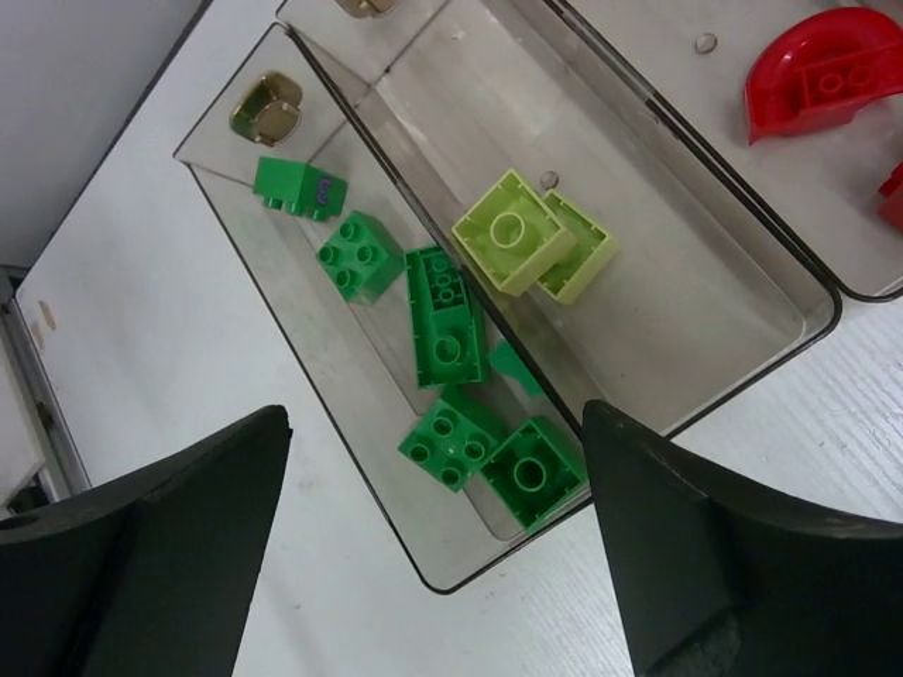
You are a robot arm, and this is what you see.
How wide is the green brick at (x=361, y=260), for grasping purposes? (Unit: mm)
34 millimeters.

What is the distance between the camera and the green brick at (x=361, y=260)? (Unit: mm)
258 millimeters.

